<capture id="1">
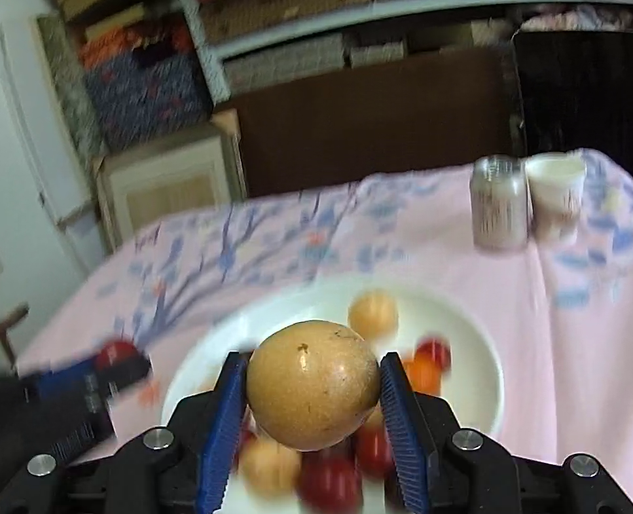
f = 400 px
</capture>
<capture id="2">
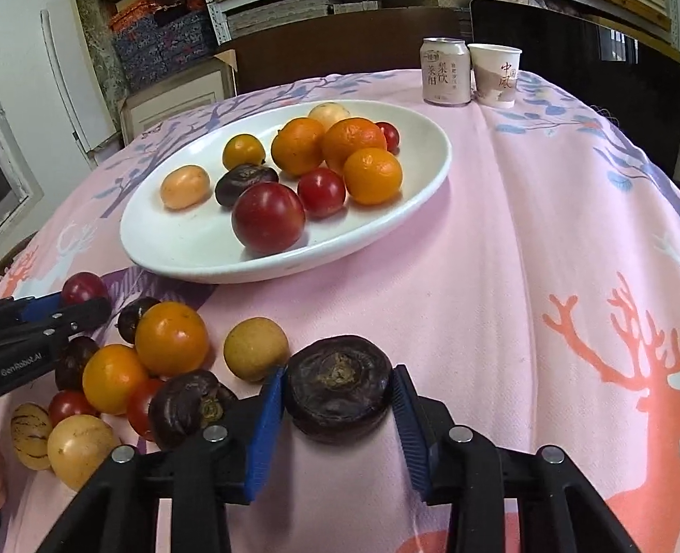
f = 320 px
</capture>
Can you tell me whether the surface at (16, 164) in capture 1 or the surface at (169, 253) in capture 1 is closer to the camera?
The surface at (169, 253) in capture 1
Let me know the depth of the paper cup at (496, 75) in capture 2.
12.0 inches
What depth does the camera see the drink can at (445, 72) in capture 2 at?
12.5 inches
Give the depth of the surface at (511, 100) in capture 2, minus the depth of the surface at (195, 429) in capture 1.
9.9 inches
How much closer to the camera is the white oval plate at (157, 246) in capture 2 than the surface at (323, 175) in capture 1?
40.3 inches
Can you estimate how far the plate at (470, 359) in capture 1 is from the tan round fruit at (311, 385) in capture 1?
8.7 inches
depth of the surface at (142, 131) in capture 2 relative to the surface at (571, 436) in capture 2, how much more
41.3 inches
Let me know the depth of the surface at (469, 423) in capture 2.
4.1 inches
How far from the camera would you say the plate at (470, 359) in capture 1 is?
11.0 inches
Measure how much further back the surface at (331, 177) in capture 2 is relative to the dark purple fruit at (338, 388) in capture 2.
3.0 inches
